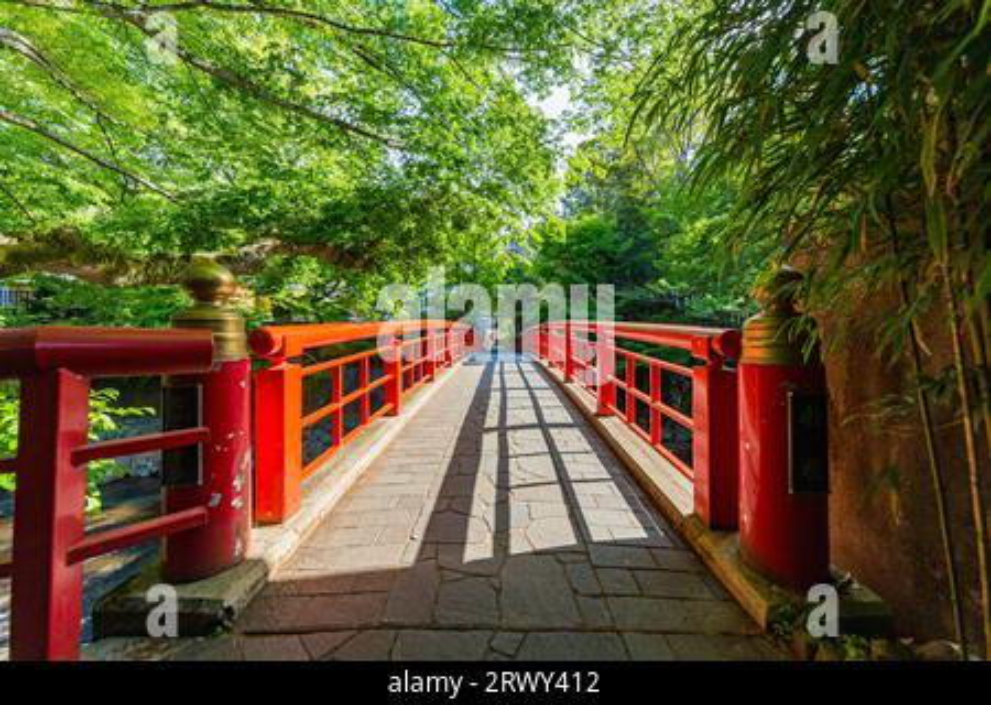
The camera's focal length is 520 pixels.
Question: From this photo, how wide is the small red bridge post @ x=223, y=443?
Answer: About 0.37 meters

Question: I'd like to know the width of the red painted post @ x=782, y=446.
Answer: About 0.36 meters

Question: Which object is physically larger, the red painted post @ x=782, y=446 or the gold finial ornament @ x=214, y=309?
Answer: The red painted post

